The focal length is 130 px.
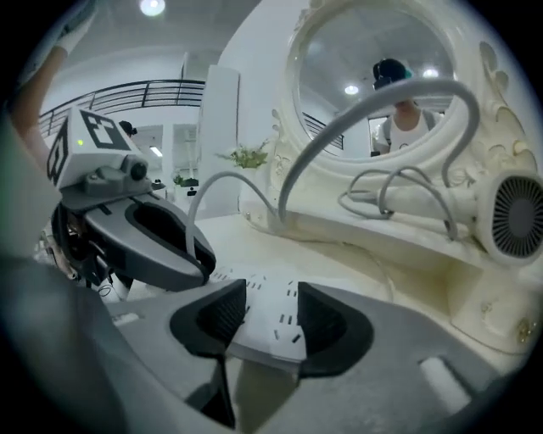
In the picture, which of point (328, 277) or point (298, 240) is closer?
point (328, 277)

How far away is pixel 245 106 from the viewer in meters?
0.68

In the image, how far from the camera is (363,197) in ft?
0.52

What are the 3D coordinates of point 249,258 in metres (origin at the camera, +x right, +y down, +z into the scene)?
(-0.042, 0.076, 0.222)

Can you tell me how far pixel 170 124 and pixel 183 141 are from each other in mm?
551

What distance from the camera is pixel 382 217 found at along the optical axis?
128 millimetres

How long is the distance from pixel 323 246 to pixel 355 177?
0.500 ft

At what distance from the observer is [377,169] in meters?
0.18

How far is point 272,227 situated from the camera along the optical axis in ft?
1.12

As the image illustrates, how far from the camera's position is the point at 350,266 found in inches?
7.28

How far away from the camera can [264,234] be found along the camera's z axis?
34.5cm

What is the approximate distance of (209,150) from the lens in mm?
758

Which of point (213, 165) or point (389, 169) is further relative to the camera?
point (213, 165)

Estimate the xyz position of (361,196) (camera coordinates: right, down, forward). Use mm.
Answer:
(127, -30, 161)

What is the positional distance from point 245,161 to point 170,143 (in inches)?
116.35

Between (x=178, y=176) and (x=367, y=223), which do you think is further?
(x=178, y=176)

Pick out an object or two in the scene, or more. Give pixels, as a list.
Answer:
- power strip [270,321]
